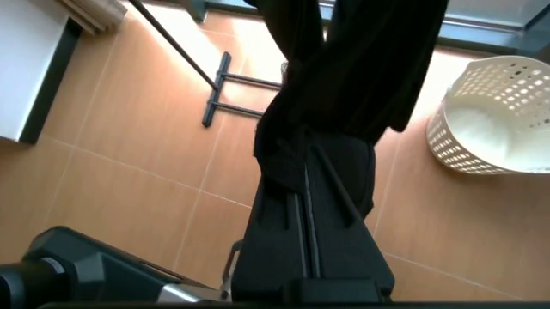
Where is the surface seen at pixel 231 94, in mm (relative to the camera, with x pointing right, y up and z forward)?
(-210, 306, 1424)

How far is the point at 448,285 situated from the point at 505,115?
71.5cm

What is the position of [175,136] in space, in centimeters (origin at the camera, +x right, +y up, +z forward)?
(-50.4, 9.7, 144.9)

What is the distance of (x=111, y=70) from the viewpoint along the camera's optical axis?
1617 millimetres

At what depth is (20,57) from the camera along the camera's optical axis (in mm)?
1507

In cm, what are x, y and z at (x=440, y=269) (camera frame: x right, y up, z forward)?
(66.6, -45.9, 109.7)

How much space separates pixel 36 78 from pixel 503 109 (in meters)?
2.364

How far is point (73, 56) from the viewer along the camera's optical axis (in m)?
1.695

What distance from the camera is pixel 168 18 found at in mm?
1568

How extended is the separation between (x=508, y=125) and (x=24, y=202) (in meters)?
2.376

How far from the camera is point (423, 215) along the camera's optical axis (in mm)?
1146

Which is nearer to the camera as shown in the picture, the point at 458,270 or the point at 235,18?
the point at 458,270

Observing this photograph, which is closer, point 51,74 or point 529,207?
point 529,207

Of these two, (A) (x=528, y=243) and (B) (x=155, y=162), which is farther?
(B) (x=155, y=162)

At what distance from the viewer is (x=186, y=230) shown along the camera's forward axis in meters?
1.340

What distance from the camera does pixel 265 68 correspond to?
141.1 cm

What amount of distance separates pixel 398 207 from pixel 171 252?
1.057m

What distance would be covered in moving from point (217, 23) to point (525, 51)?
139.1cm

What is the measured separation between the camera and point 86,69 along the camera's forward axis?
1653 mm

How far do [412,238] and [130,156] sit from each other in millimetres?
1416

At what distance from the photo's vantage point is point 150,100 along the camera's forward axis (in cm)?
152.1
